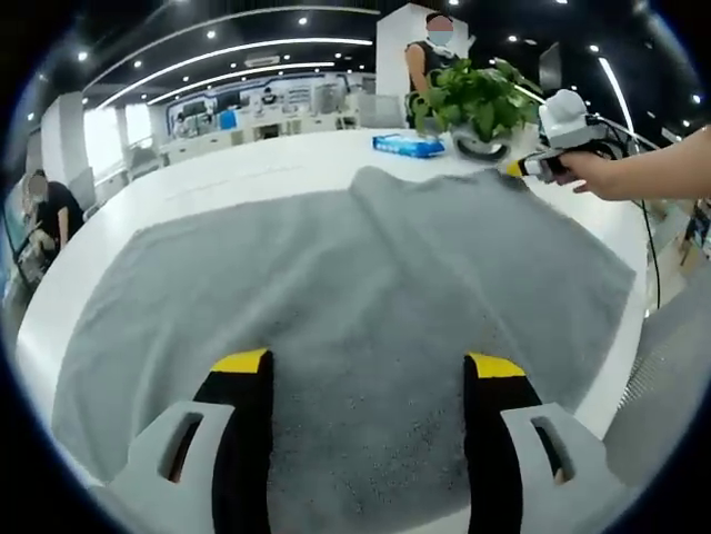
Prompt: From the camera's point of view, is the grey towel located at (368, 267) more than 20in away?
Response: No.

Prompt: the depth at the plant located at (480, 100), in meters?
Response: About 0.426m.

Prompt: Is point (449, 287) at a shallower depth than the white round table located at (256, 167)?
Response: Yes.

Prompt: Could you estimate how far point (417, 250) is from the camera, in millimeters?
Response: About 195mm.

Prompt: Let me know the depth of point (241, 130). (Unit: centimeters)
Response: About 227.0cm.

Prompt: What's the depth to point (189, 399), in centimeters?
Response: About 8.7cm.

